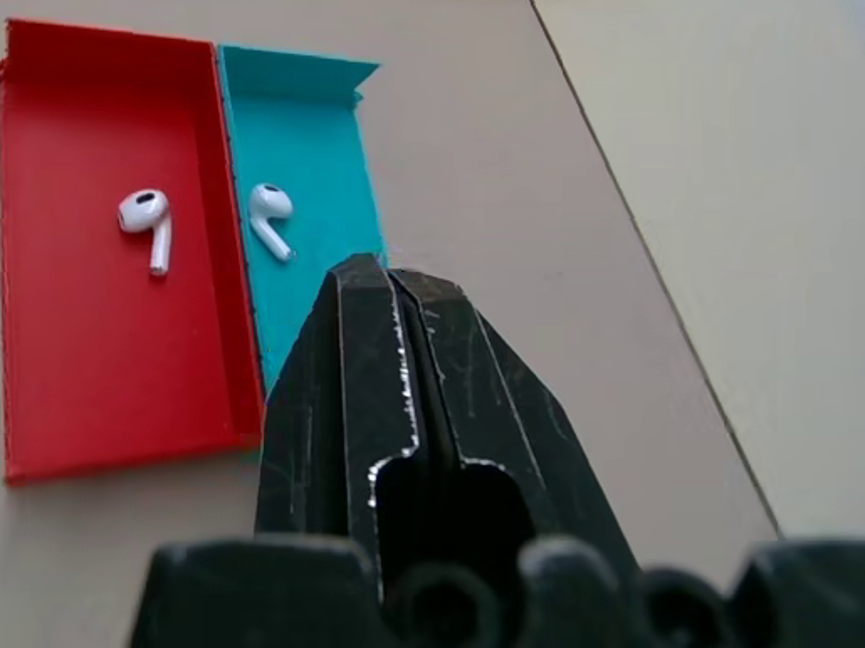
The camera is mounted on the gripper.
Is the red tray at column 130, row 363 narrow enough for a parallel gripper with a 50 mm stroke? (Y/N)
N.
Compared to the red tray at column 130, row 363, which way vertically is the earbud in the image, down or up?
up
